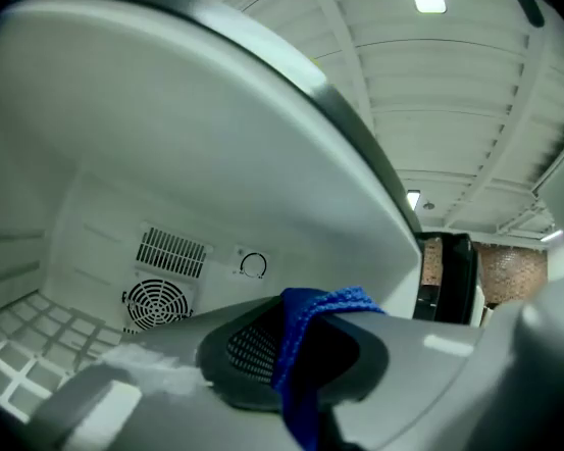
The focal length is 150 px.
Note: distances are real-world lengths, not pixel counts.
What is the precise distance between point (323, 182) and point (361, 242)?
0.070 meters

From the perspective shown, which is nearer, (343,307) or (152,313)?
(343,307)

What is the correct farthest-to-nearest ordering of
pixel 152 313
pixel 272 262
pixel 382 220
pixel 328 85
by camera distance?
pixel 272 262
pixel 152 313
pixel 382 220
pixel 328 85

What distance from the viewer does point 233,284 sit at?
0.224 meters

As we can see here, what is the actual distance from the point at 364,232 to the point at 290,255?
0.189m

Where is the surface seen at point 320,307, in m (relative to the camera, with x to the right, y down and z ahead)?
(0.020, 0.042, 0.073)

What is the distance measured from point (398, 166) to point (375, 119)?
0.895m

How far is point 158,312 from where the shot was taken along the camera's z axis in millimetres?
155

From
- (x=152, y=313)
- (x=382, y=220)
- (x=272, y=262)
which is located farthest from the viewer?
(x=272, y=262)

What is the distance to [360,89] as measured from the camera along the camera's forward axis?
106.1 cm

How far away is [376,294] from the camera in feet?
0.447

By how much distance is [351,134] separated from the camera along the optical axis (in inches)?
1.59

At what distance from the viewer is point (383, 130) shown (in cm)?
146.3

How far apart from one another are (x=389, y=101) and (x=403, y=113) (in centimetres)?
22.0

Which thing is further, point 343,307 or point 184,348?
point 343,307

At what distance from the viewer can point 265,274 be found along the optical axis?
0.836ft

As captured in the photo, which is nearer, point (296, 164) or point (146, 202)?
point (296, 164)

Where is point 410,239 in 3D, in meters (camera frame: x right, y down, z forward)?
(0.083, 0.010, 0.083)

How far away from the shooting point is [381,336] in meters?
0.046

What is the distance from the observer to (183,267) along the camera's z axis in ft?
0.613

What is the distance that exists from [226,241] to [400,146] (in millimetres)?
2346

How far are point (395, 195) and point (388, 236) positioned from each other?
0.028 meters

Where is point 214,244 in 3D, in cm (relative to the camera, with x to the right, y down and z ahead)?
(-9.7, 2.8, 21.1)
